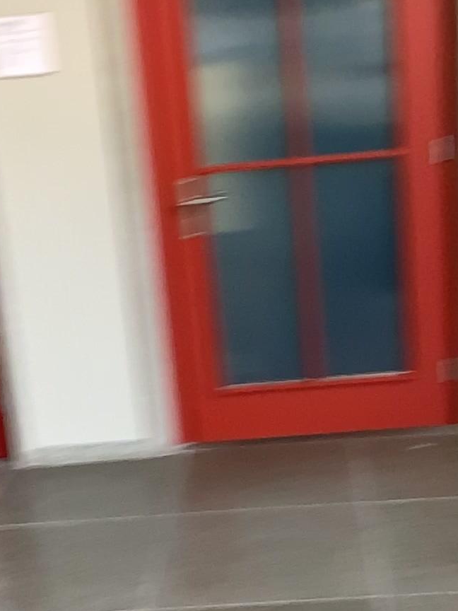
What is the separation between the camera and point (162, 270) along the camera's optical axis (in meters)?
4.41

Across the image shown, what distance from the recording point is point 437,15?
414cm

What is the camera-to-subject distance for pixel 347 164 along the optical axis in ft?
14.0

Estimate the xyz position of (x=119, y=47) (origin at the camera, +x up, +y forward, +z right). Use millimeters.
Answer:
(943, 4178, -400)

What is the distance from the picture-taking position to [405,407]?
447 cm

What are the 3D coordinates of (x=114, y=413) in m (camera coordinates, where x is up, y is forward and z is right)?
(-0.43, 4.49, -0.46)

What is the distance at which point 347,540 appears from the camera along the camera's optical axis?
3.56 metres

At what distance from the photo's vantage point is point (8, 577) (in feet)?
11.5

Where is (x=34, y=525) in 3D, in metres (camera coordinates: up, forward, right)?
(-0.77, 3.90, -0.68)

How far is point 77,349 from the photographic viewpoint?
442 cm

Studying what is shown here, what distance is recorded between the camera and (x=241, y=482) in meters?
4.12

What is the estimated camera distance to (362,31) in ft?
13.8
